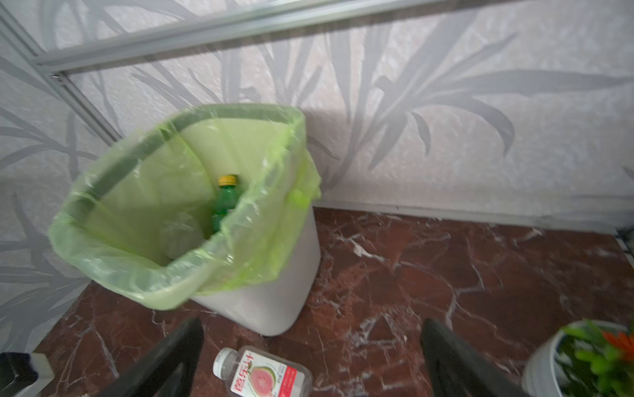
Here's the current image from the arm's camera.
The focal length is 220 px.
(1) vertically in the picture, does the guava-label bottle at pixel x=256, y=374 go down or up to reach the green bottle at pixel x=228, y=181?
Solution: up
(2) Which way, left or right, should the flower pot at pixel x=542, y=375 be dragged across the image to reach the guava-label bottle at pixel x=256, y=374?
Solution: left
(3) Quick one: left or right to back the gripper off from the green bottle at pixel x=228, y=181?
Solution: right
